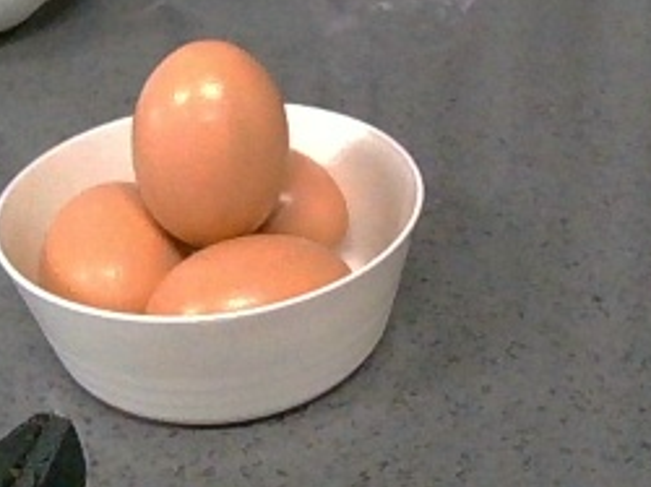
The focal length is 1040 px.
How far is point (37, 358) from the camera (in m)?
0.30
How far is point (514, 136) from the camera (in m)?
0.42
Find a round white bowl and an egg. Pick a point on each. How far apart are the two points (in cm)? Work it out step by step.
Round white bowl: at (214, 339), depth: about 24.7 cm
Egg: at (214, 141), depth: about 27.1 cm
Gap in the image plane: about 4.9 cm
Depth gap = 27.1 - 24.7 = 2.4 cm
Straight-line distance = sqrt(gap in the image plane^2 + depth gap^2) = sqrt(4.9^2 + 2.4^2) = 5.5 cm
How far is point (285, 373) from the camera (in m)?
0.27
